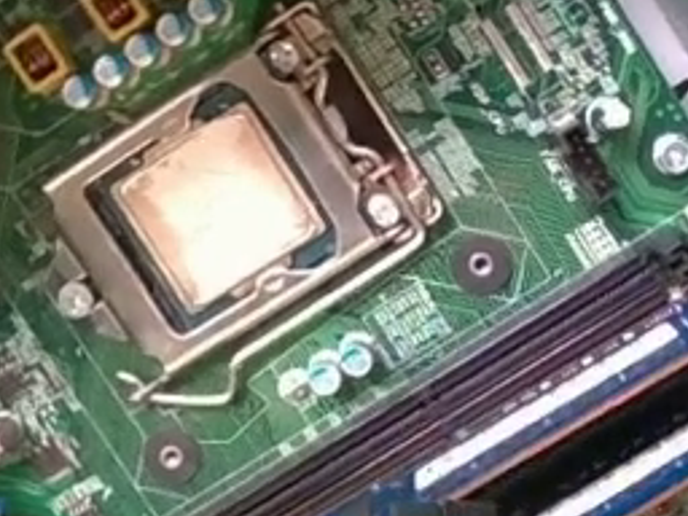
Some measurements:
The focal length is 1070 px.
Q: Is the surface at (216, 471) nearer than 50 centimeters to the camera or not? True or false?
A: True
Q: What's the range from the camera to the surface at (124, 133)?
A: 20.9 centimeters
Q: Estimate, in the real 3D scene, the distance from the surface at (124, 133) to the surface at (55, 377).
A: 5.3 centimeters
